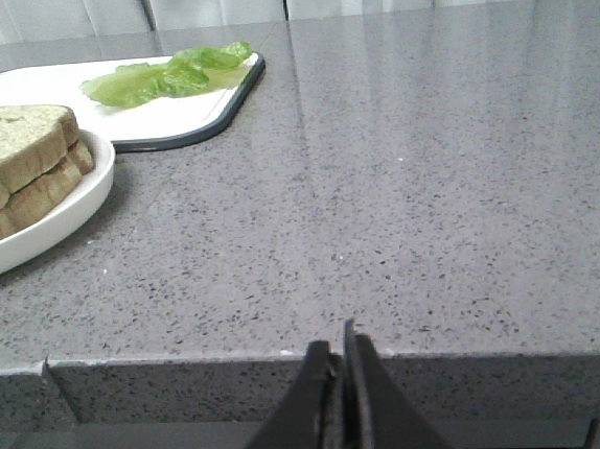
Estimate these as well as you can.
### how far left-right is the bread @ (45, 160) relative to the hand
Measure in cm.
left 16.6

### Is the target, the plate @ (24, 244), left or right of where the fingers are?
left

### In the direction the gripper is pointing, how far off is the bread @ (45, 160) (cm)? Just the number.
19.2

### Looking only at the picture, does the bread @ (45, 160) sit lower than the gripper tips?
no

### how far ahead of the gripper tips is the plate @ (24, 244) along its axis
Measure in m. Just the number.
0.128

